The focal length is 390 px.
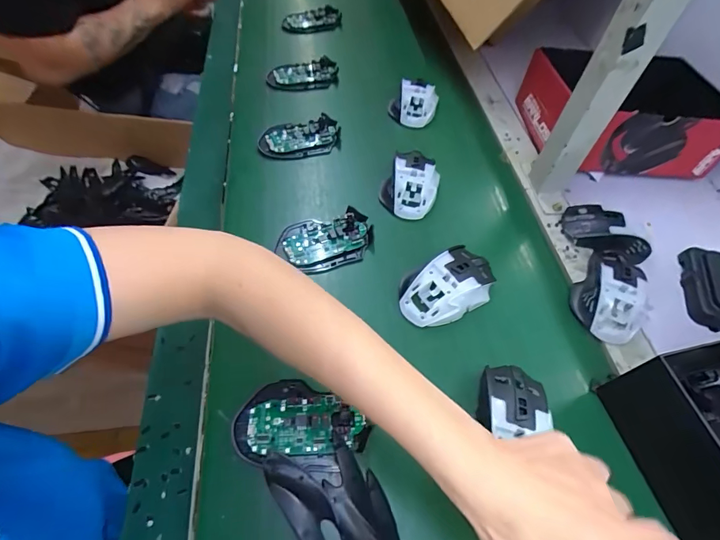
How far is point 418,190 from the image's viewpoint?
0.50 m

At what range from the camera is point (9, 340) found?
0.581 feet

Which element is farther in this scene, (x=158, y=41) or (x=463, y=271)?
(x=158, y=41)

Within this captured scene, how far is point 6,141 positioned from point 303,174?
2.788ft

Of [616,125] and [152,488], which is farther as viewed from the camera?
[616,125]

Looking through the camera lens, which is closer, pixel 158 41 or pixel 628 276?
pixel 628 276

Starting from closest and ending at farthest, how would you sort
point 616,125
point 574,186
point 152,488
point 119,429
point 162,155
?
point 152,488 < point 616,125 < point 574,186 < point 162,155 < point 119,429

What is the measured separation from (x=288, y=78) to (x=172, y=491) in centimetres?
60.6

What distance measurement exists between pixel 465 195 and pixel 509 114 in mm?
375

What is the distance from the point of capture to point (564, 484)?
221mm

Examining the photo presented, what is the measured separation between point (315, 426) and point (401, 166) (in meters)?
0.33

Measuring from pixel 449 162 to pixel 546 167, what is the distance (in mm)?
455

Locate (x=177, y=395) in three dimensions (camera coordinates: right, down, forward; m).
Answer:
(-0.166, 0.114, 0.353)

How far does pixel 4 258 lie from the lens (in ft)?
0.60

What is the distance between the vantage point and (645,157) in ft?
1.73

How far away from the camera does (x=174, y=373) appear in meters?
0.36

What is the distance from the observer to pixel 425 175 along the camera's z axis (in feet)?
1.62

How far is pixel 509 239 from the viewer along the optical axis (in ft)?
3.06

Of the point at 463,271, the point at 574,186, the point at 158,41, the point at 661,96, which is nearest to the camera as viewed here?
the point at 463,271

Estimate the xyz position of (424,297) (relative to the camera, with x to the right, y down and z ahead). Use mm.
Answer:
(68, 29, 413)

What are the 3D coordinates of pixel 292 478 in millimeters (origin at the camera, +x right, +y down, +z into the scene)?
(-54, 167, 310)

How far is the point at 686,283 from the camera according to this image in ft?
1.48

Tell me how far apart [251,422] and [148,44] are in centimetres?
82.6
